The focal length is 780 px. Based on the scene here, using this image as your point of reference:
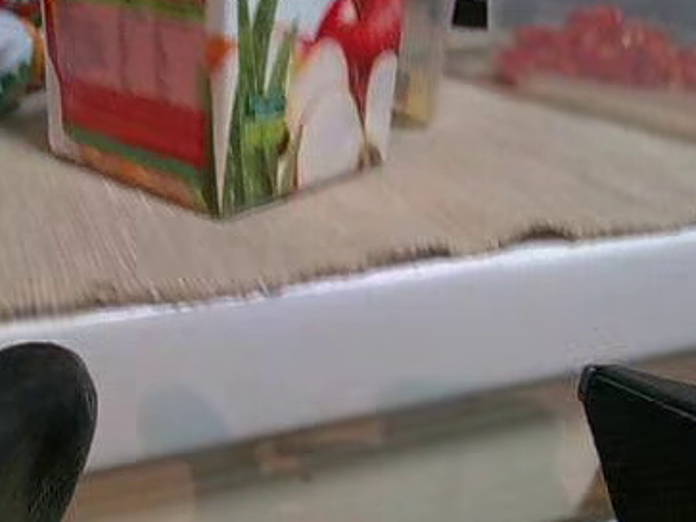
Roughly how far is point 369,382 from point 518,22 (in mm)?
210

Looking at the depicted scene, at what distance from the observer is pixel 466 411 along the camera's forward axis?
0.22 m

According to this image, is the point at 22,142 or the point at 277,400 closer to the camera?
the point at 277,400

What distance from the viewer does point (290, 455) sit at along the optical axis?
0.653ft

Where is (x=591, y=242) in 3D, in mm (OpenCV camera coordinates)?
(60, -4, 202)

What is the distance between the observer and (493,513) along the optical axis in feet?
0.81

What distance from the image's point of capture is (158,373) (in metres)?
0.16

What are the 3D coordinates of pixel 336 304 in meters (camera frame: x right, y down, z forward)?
(-0.003, 0.010, 0.170)

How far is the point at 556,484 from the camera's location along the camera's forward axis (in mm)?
255

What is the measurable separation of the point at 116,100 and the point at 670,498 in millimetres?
166

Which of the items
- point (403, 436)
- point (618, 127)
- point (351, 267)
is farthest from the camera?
point (618, 127)

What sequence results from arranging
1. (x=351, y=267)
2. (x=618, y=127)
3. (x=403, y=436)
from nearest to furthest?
(x=351, y=267) < (x=403, y=436) < (x=618, y=127)

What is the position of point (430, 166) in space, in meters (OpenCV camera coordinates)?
(0.024, -0.027, 0.237)

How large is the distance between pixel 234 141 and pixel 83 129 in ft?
0.18

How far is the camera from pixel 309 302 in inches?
6.56

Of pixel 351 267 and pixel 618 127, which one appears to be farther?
pixel 618 127

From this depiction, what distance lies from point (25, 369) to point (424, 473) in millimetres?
159

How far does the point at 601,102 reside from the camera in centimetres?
31.4

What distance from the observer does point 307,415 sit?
184 millimetres

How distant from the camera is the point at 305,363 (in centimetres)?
17.4

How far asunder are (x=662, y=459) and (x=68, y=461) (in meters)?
0.07

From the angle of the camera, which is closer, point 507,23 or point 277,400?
point 277,400

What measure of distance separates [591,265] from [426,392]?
5.2 cm
